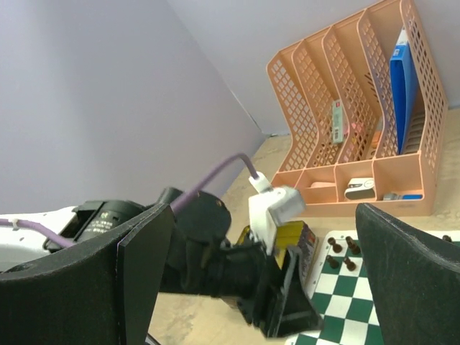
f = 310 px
> How far do I need to slide sideways to line up with the board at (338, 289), in inches?
4.8 inches to the right.
> By how much should the gripper move forward to bring its tips level with the board, in inches?
3.9 inches.
